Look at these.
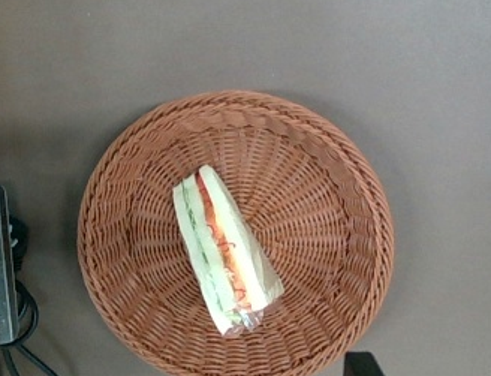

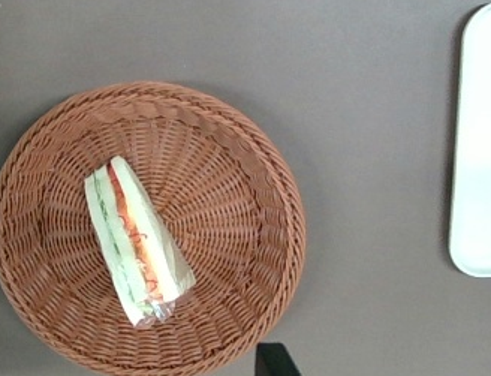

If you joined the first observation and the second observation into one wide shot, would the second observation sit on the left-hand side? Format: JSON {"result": "no"}
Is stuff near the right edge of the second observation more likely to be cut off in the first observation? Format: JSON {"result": "yes"}
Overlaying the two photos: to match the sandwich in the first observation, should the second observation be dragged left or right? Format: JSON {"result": "right"}
